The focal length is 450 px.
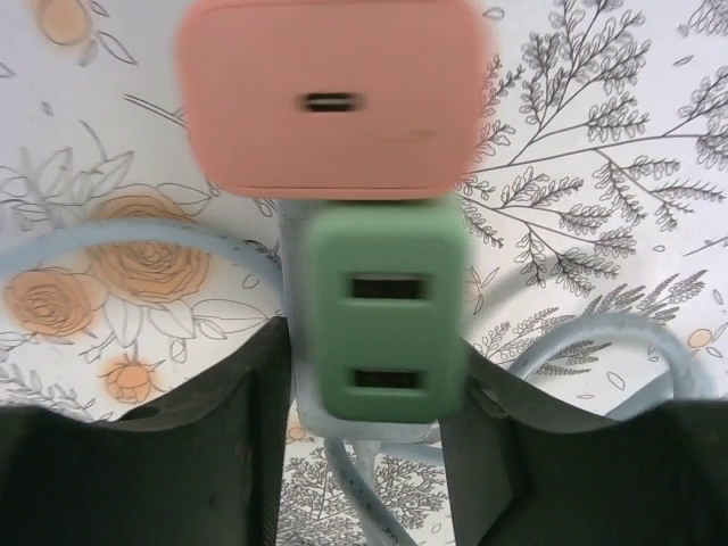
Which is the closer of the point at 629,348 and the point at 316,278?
the point at 316,278

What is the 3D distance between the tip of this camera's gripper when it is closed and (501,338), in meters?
0.056

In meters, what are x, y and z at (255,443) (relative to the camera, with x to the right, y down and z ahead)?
(-0.022, 0.036, 0.093)

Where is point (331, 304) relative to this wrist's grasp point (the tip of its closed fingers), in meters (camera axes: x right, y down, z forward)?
(-0.006, -0.014, -0.072)

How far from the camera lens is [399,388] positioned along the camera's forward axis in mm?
86

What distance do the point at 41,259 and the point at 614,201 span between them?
0.618 feet

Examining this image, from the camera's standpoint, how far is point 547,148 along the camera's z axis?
137 mm

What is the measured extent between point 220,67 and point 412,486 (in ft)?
0.638

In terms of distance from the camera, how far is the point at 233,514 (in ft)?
0.260

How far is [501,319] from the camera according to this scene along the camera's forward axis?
165 mm

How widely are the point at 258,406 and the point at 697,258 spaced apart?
0.525 feet

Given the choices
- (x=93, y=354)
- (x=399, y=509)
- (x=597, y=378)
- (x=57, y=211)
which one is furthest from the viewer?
(x=399, y=509)

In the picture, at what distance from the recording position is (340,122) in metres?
0.064

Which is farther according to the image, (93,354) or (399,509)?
(399,509)

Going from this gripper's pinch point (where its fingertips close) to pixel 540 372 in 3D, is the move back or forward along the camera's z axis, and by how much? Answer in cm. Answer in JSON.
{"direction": "forward", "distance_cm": 2.8}

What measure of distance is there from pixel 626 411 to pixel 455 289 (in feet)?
0.534

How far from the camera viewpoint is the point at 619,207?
147 mm

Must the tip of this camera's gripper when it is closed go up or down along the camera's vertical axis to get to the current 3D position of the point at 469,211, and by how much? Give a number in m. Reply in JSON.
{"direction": "up", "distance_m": 0.039}

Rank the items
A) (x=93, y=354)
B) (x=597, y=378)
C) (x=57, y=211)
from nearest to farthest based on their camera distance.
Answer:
(x=57, y=211) < (x=93, y=354) < (x=597, y=378)

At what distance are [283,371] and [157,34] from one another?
0.096m

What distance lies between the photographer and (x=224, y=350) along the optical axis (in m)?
0.163

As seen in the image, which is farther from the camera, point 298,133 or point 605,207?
point 605,207

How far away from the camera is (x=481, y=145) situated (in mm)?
135

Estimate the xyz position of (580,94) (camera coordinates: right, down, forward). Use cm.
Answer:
(6.5, -5.3, 13.0)

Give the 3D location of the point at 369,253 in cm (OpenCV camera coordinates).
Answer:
(0.2, -0.3, 7.2)

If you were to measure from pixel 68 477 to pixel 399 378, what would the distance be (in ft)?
0.187

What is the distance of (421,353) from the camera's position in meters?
0.082
